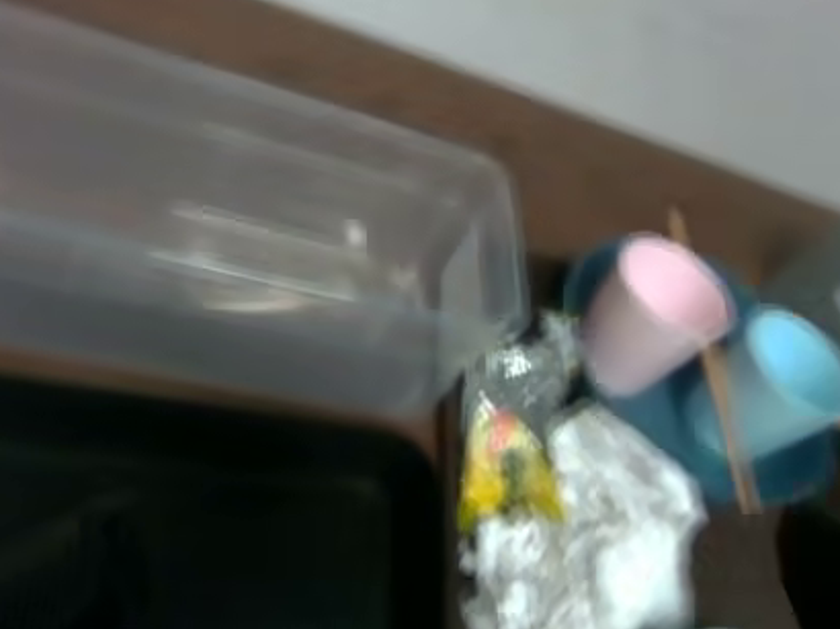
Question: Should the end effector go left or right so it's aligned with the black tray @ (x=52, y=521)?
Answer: Left for the black tray @ (x=52, y=521).

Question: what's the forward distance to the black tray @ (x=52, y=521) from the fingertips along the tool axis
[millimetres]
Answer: Looks like 131 millimetres.

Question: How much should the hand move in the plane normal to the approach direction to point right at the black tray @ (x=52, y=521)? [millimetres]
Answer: The gripper should go 171 millimetres to the left and 131 millimetres down.

